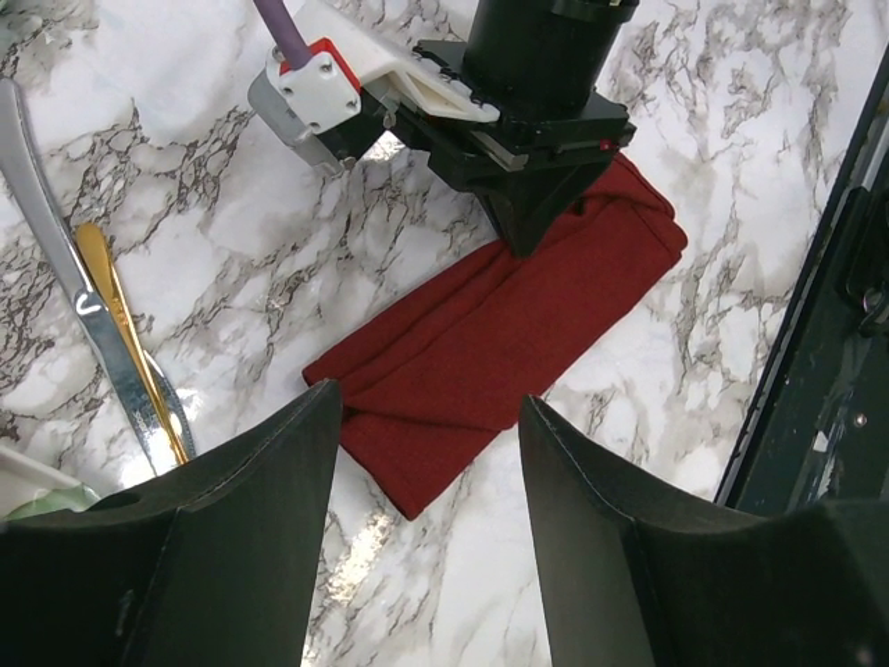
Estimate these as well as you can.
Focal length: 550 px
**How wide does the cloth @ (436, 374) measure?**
3.5 in

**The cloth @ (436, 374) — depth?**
11.4 in

